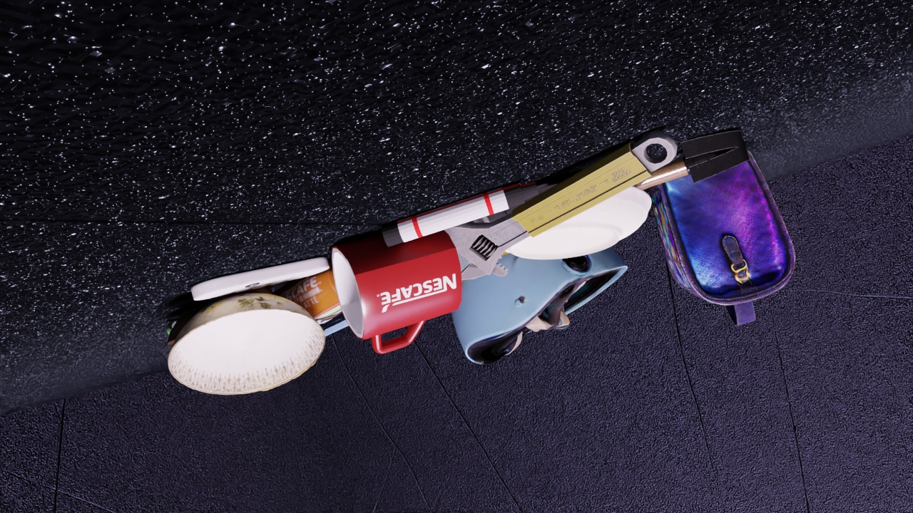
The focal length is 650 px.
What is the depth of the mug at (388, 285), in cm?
61.1
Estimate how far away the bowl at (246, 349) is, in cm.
65.3
